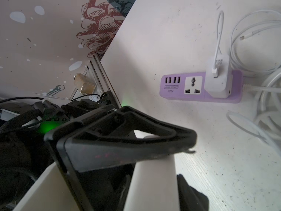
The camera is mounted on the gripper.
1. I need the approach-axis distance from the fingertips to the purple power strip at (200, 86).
~16.9 cm
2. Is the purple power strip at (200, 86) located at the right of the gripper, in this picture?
yes
